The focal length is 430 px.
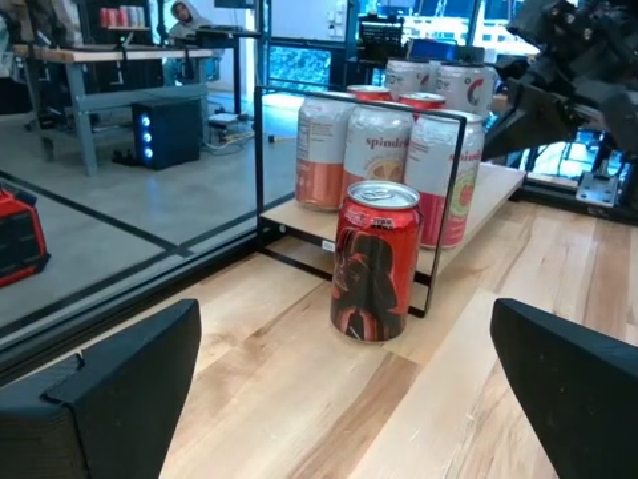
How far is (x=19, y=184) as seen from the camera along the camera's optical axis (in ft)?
8.985

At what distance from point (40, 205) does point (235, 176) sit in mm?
1226

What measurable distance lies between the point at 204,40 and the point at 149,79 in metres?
0.577

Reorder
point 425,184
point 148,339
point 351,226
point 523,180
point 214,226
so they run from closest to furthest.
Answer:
point 148,339
point 351,226
point 425,184
point 523,180
point 214,226

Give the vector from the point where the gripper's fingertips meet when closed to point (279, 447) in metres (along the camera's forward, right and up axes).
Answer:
(0.142, -0.030, -0.103)

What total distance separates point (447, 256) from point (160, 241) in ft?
6.449

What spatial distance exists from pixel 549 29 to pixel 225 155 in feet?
11.031

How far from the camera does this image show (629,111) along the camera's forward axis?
1.017ft

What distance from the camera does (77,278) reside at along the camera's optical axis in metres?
1.801

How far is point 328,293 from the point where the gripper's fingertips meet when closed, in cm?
29.8

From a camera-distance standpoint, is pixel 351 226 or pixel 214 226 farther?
pixel 214 226

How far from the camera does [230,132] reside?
3.646 meters

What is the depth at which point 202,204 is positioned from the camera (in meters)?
2.581

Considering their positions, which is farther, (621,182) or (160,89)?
(160,89)

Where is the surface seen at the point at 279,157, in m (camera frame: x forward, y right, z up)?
(3.283, -0.304, 0.623)

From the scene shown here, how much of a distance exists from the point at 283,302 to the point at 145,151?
119.03 inches

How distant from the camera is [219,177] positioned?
3.014 meters

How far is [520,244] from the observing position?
55.4 cm

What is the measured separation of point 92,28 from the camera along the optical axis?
2.710 m

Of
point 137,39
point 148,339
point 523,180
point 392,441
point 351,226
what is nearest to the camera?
point 148,339

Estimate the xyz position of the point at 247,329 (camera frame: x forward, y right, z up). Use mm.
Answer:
(351, -59, -73)

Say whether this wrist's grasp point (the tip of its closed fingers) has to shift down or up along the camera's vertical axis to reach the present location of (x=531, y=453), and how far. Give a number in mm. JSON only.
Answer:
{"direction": "down", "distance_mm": 109}

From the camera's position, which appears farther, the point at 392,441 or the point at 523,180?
the point at 523,180

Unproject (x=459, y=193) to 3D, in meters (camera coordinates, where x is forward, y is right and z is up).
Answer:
(0.373, 0.120, 0.039)

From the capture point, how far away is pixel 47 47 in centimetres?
255.8

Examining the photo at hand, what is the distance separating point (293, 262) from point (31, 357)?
0.803 ft

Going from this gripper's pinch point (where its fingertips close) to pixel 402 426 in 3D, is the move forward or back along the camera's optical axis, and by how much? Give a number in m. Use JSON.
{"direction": "forward", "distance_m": 0.162}
